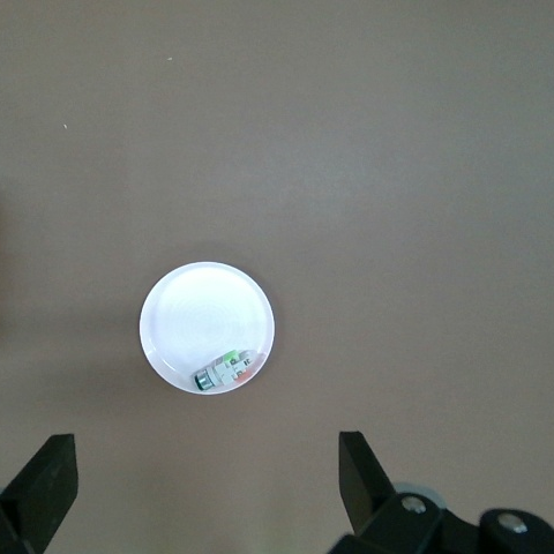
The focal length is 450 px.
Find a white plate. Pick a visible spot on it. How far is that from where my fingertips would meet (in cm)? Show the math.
Where the fingertips would meet: pixel (207, 441), depth ≈ 16.4 cm
White plate: pixel (204, 312), depth ≈ 62.2 cm
Forward = object depth - fingertip depth = 62.2 - 16.4 = 45.8 cm
Right of the fingertips ≈ -3.4 cm
Down from the fingertips ≈ -1.3 cm
Straight-line distance = √(forward² + right² + down²) = √(45.8² + (-3.4)² + (-1.3)²) = 45.9 cm
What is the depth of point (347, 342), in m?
0.630
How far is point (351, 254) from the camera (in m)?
0.618
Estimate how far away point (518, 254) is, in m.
0.619
